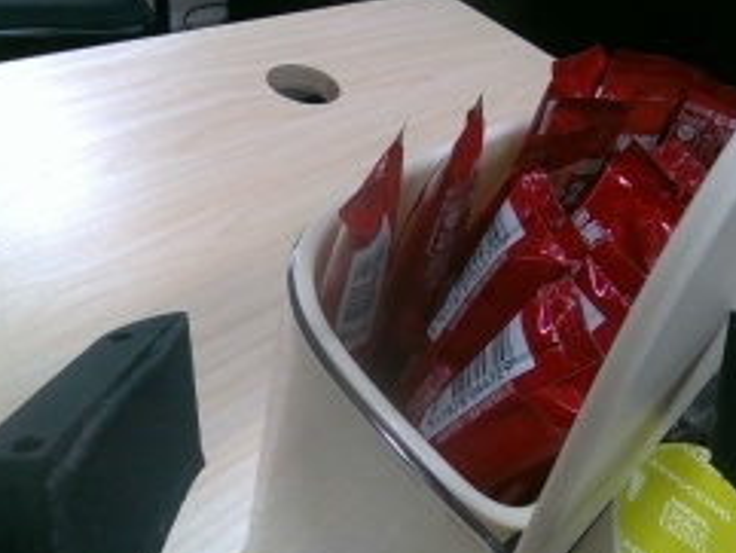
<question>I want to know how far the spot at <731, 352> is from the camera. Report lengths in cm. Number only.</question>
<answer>7.8</answer>
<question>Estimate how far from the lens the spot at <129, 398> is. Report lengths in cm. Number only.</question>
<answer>7.7</answer>
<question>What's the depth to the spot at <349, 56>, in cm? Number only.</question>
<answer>48.9</answer>
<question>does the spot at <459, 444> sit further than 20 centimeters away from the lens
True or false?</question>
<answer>False.</answer>
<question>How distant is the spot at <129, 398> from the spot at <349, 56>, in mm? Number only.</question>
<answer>447</answer>
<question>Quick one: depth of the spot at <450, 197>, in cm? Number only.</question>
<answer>13.1</answer>
